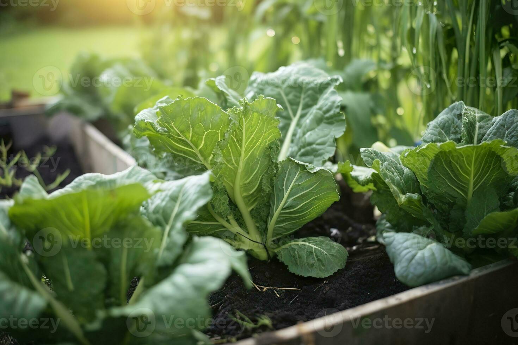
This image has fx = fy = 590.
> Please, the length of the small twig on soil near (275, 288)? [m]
0.077 meters
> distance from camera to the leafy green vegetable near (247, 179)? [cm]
93.0 centimeters
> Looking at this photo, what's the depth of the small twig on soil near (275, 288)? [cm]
91.8 centimeters
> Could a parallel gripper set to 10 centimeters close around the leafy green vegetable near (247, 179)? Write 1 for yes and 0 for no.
0
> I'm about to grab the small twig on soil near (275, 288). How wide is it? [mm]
3 millimeters
